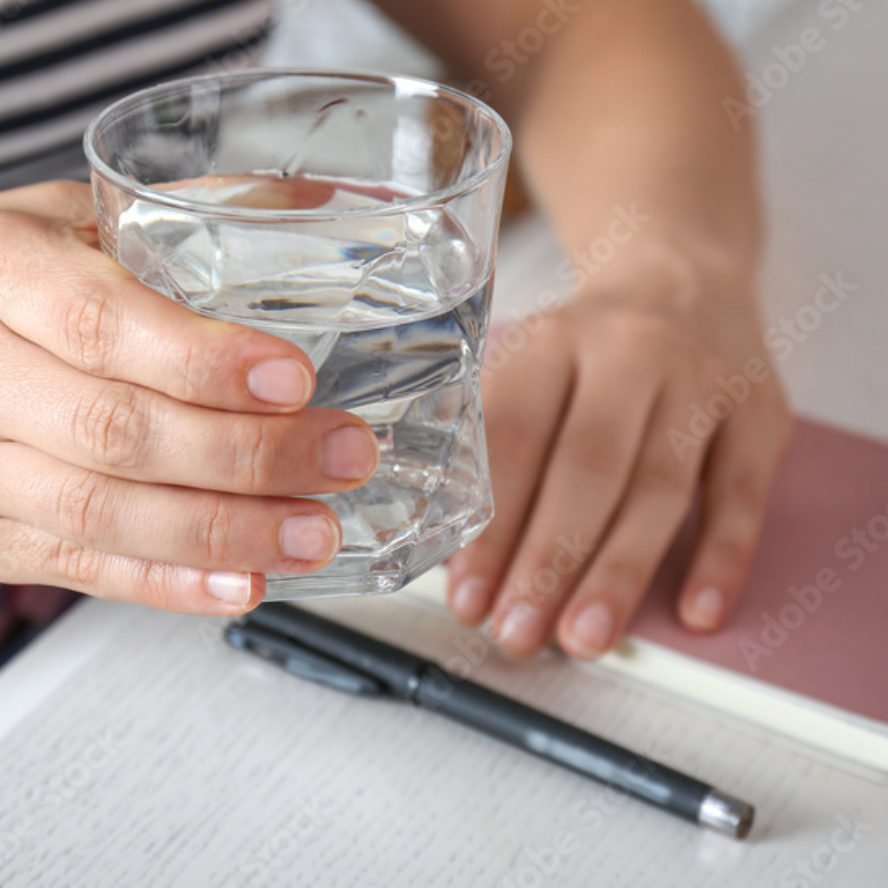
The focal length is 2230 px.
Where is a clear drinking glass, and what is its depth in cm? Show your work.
Position in the image: (334, 270)
Edges: (226, 75), (470, 534)
Size in the image = sqrt((470 - 226)^2 + (534 - 75)^2) = 520 px
True size ≈ 10.2 cm
Depth = focal length * true size / size in the image = 2230 * 10.2 / 520 = 43.7 cm
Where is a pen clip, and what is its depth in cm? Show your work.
Position in the image: (303, 661)
Edges: (225, 628), (386, 693)
Size in the image = sqrt((386 - 225)^2 + (693 - 628)^2) = 174 px
True size ≈ 4.0 cm
Depth = focal length * true size / size in the image = 2230 * 4.0 / 174 = 51.3 cm
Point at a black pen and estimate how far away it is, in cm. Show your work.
Position in the image: (474, 709)
Edges: (235, 622), (752, 822)
Size in the image = sqrt((752 - 235)^2 + (822 - 622)^2) = 554 px
True size ≈ 12.3 cm
Depth = focal length * true size / size in the image = 2230 * 12.3 / 554 = 49.5 cm
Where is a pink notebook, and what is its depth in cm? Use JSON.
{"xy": [885, 602], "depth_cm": 51.0}
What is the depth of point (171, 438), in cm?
41.4
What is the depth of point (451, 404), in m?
0.44
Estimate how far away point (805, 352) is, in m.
0.63
